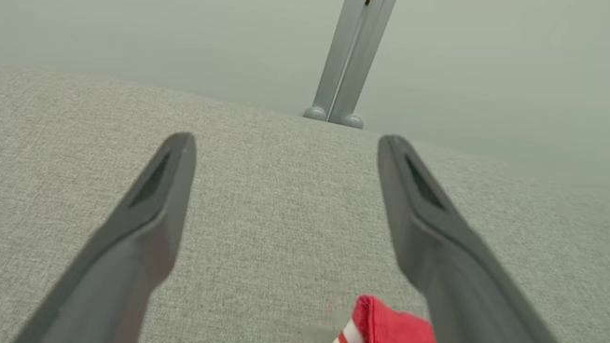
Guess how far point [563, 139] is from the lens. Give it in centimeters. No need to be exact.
84 centimeters.

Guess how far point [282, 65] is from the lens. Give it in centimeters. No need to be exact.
74 centimeters.

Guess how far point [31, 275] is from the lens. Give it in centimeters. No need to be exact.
23 centimeters.

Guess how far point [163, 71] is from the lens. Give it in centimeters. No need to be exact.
73 centimeters.

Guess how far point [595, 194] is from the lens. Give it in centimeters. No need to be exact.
51 centimeters.

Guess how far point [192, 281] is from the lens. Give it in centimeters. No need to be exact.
25 centimeters.

